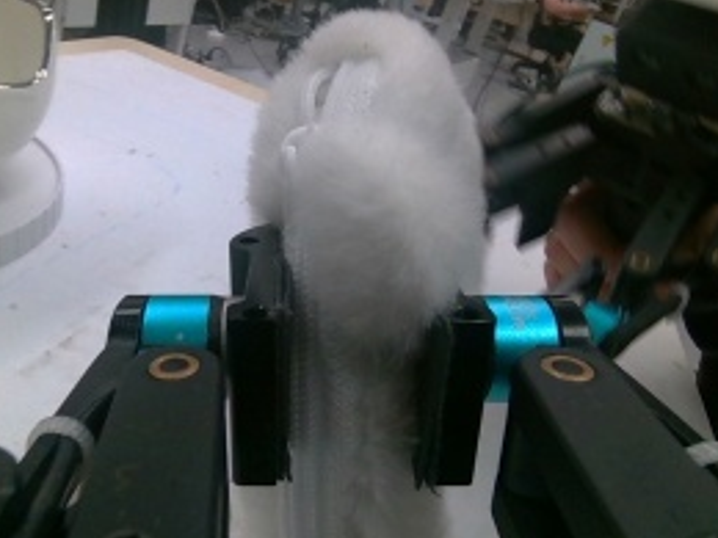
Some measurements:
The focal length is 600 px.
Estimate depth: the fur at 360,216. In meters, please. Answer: 0.089
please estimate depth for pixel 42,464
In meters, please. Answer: 0.060
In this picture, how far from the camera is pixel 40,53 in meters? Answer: 0.237
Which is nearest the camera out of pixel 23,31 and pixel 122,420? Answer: pixel 122,420
